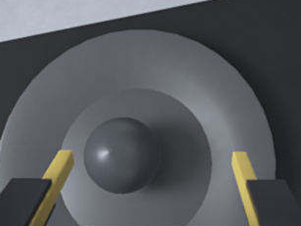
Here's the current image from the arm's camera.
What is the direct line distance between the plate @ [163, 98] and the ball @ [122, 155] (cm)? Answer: 9.3 cm.
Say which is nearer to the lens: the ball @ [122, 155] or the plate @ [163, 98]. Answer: The ball.
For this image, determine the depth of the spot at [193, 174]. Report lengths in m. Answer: 0.321 m.
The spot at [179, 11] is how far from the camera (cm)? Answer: 36.6 cm.
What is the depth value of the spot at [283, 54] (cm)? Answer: 33.1 cm.
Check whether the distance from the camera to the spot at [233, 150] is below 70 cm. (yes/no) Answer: Yes.
